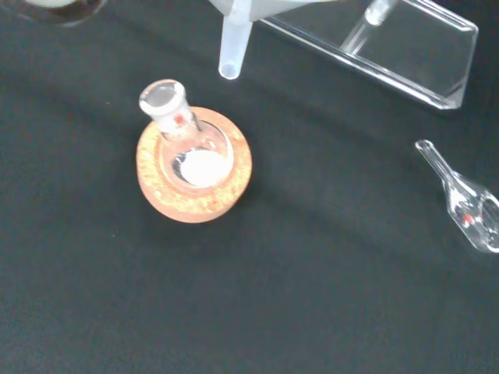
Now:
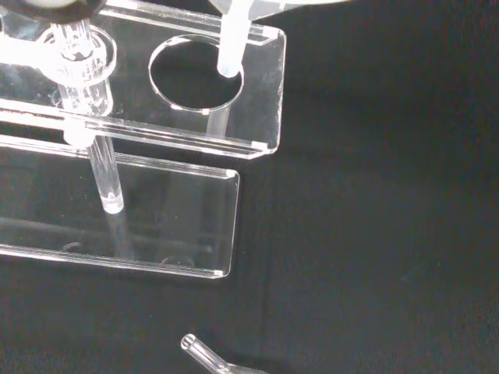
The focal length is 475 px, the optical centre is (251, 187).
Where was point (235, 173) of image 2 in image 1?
[473, 27]
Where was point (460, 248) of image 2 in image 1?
out of view
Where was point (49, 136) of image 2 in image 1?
out of view
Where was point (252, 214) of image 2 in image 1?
[482, 64]
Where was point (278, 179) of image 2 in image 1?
out of view
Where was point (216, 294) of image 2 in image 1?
[446, 118]
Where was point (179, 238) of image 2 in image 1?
[421, 64]
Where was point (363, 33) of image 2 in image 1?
out of view
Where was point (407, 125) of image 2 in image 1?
out of view
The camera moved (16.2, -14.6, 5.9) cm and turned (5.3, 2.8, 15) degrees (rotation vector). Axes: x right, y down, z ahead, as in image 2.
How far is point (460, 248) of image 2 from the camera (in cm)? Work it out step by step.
In image 1: out of view, so can't triangulate
Depth by eye ≈ 43.4 cm
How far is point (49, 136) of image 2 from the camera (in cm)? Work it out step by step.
In image 1: out of view, so can't triangulate
Depth by eye ≈ 41.5 cm
